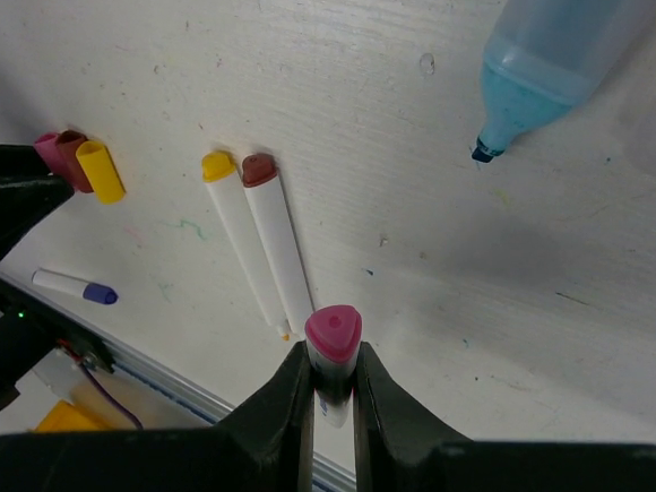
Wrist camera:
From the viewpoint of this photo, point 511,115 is 3.8 inches away.
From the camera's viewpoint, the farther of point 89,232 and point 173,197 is point 89,232.
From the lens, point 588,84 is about 3.3 inches away.
